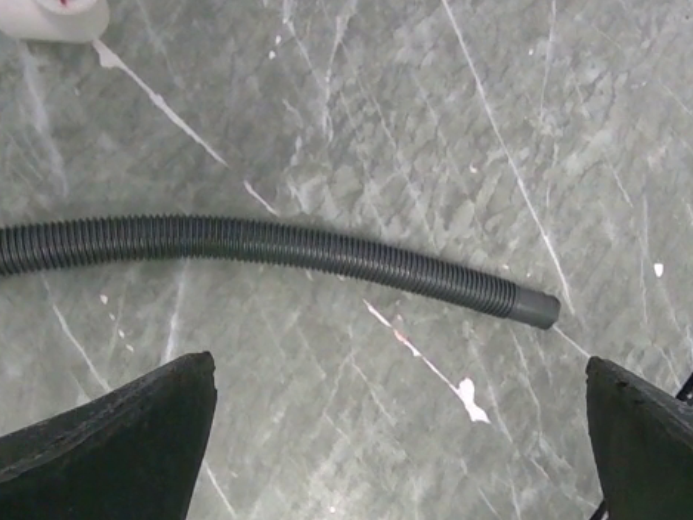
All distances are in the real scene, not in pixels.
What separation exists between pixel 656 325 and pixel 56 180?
1.308ft

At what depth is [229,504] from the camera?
36.4 centimetres

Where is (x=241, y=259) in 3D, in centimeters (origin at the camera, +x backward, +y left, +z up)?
(-36.8, 5.7, 0.0)

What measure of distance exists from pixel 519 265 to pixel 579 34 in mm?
179

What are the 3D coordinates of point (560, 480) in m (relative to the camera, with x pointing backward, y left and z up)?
(-0.409, -0.145, -0.149)

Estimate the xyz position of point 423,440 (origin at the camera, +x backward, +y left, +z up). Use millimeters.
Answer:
(-393, -49, -114)

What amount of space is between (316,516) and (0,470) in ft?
1.033

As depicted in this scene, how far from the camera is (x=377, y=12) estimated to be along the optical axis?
0.421 metres

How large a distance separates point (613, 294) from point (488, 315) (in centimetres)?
10.1

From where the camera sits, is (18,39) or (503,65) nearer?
(18,39)

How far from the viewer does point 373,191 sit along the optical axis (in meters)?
0.405

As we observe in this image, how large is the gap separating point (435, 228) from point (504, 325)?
3.13 inches

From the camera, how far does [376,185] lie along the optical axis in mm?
407

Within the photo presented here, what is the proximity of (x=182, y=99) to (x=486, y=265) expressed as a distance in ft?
0.695

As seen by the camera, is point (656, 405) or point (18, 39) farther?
point (18, 39)

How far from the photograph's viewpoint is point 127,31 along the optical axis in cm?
38.6

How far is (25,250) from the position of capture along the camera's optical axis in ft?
1.113

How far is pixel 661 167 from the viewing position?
0.457 m

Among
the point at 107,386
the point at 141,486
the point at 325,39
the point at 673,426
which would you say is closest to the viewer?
the point at 673,426

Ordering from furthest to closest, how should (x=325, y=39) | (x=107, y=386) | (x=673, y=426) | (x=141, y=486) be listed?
1. (x=325, y=39)
2. (x=107, y=386)
3. (x=141, y=486)
4. (x=673, y=426)

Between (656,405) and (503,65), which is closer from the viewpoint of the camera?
(656,405)

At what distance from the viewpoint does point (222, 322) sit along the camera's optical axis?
376 millimetres

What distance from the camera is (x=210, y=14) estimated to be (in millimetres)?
398
